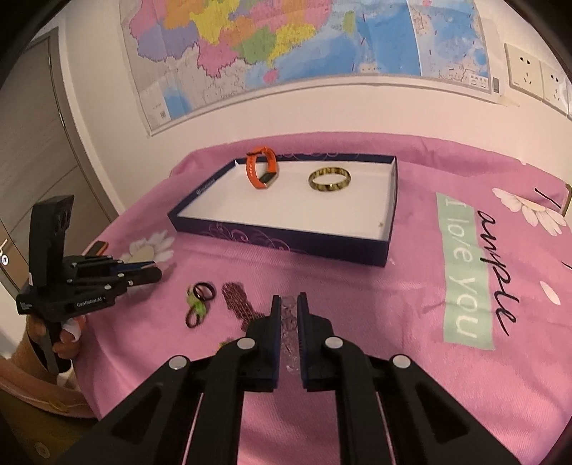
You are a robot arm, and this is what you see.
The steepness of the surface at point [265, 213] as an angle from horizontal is 1 deg.
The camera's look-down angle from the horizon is 38 deg.
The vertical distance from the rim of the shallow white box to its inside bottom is 2.9 centimetres.
